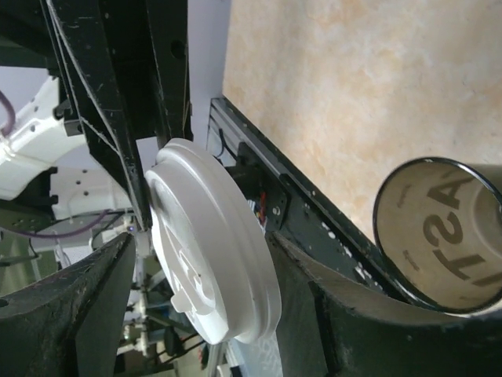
The lidless black cup or the white lid near [209, 241]: which one is nearer the fingertips?
1: the lidless black cup 2: the white lid
2
